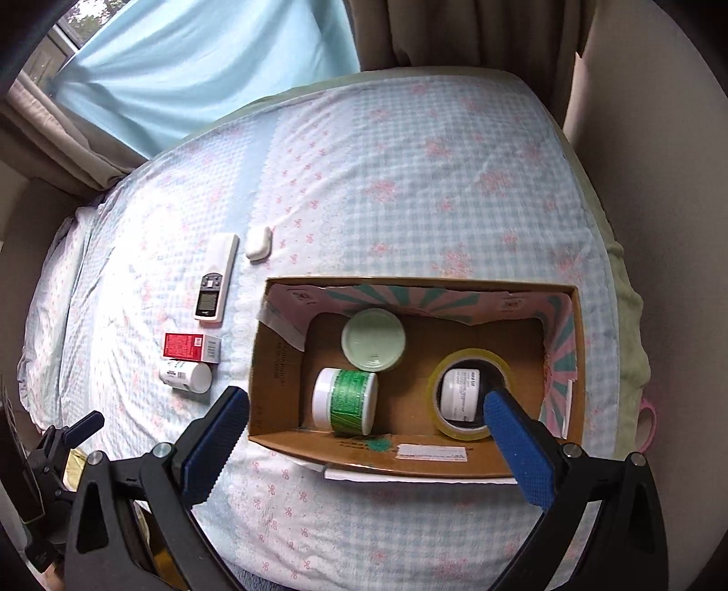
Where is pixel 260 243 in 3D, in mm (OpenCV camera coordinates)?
(-163, -106, 408)

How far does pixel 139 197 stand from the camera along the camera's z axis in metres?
0.602

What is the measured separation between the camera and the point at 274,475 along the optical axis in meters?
0.321

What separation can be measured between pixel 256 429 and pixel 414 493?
0.637 feet

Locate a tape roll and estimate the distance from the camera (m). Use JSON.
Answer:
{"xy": [471, 393], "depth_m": 0.249}

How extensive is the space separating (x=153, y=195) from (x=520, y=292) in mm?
880

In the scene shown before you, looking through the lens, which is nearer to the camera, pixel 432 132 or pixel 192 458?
pixel 192 458

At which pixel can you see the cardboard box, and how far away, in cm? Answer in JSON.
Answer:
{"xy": [410, 459], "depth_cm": 22.2}

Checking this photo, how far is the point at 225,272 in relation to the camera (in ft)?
1.366

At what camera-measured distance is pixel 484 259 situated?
0.331m

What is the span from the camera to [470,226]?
34.6 centimetres

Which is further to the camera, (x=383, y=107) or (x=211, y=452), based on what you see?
(x=383, y=107)

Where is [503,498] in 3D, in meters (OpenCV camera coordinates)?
(0.165, 0.223, 0.246)

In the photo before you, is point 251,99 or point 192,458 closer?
point 192,458

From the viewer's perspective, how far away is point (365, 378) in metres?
0.277

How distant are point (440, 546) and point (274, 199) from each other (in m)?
0.581

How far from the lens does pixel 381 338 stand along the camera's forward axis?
29.9cm

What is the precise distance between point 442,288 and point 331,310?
0.152 m

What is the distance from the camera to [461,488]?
264 millimetres
